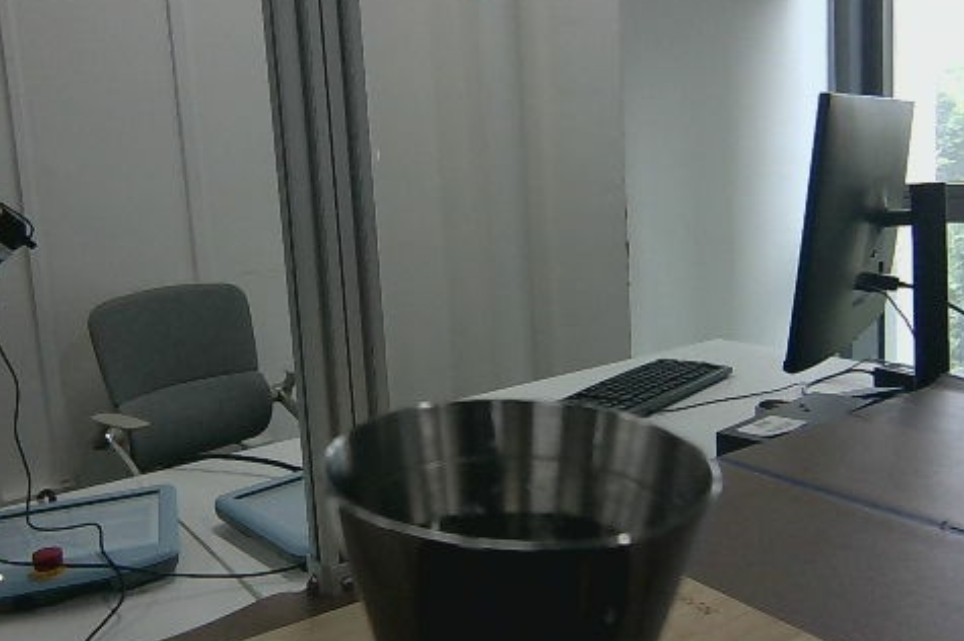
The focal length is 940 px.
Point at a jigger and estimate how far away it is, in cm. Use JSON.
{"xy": [492, 639], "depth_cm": 10.0}
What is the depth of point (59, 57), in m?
2.343
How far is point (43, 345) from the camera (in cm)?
237.7
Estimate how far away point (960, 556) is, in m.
0.677
